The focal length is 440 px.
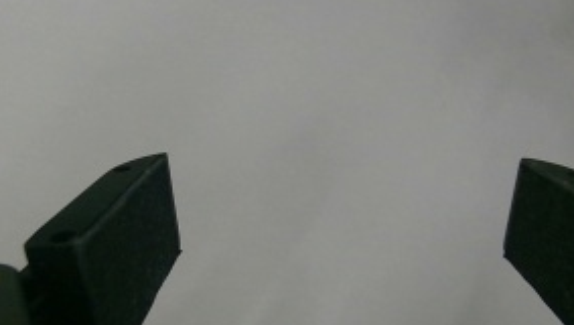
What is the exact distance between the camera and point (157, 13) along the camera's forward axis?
0.24m

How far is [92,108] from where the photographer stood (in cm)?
22.1

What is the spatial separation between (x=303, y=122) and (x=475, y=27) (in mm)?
112

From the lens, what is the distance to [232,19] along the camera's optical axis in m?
0.24

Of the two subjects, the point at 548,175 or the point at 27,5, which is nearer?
the point at 548,175

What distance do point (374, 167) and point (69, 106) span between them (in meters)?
0.15

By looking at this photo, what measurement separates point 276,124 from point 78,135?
9.4 cm

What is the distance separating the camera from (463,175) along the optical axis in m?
0.20

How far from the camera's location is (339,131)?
0.701 feet

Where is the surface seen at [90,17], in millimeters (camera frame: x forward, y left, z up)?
(241, 102, 75)

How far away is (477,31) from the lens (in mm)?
238

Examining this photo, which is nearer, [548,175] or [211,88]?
[548,175]

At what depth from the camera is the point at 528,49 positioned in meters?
0.23

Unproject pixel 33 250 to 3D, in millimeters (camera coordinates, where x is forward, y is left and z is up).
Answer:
(70, 40, -14)

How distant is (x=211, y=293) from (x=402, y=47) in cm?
15.6

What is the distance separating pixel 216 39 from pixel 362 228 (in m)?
0.12

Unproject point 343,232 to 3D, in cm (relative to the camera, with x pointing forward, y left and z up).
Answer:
(19.4, -2.6, -3.1)

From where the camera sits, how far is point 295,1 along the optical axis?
24.4cm

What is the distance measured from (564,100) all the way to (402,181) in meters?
0.10

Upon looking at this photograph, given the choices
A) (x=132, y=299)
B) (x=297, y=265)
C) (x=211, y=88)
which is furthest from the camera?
(x=211, y=88)

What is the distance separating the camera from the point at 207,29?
0.777ft

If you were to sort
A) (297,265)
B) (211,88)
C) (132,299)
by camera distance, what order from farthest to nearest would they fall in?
(211,88) > (297,265) > (132,299)
